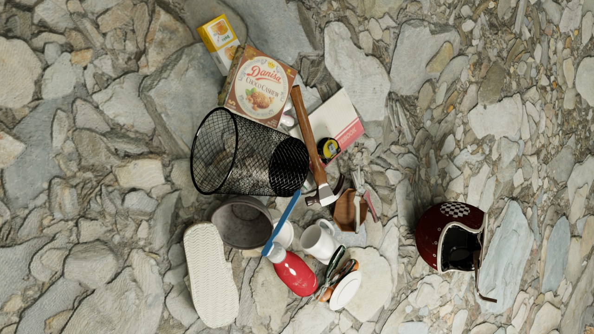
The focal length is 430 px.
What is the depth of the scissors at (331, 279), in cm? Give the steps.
Edges: (341, 244), (309, 304)
Actual size across the view ≈ 17.7 cm
Size in pixels = sqrt((341 - 309)^2 + (304 - 244)^2) = 68 px
Distance = focal length * actual size / size in pixels = 430 * 17.7 / 68 = 111.9 cm
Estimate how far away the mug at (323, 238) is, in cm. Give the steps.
Edges: (305, 229), (336, 250)
Actual size across the view ≈ 10.0 cm
Size in pixels = sqrt((336 - 305)^2 + (250 - 229)^2) = 37 px
Distance = focal length * actual size / size in pixels = 430 * 10.0 / 37 = 116.2 cm
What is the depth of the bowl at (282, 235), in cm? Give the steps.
Edges: (275, 209), (260, 252)
Actual size across the view ≈ 11.4 cm
Size in pixels = sqrt((275 - 260)^2 + (252 - 209)^2) = 46 px
Distance = focal length * actual size / size in pixels = 430 * 11.4 / 46 = 106.6 cm
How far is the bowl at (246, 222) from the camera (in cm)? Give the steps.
Edges: (210, 221), (272, 221)
Actual size across the view ≈ 14.3 cm
Size in pixels = 272 - 210 = 62 px
Distance = focal length * actual size / size in pixels = 430 * 14.3 / 62 = 99.2 cm
